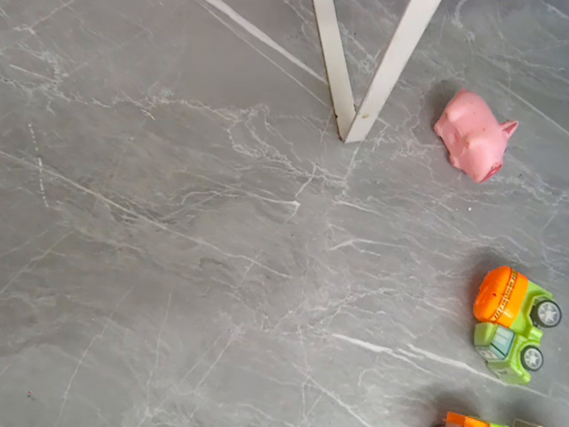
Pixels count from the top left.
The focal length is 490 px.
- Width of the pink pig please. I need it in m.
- 0.038 m.
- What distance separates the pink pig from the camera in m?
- 0.259 m.
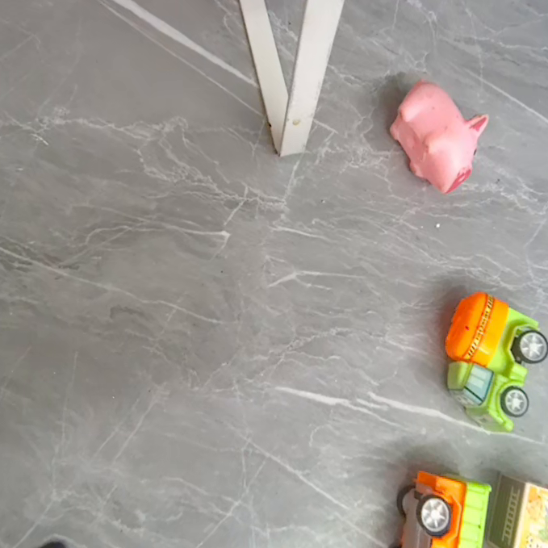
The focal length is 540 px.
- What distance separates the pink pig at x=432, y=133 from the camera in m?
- 0.236 m.
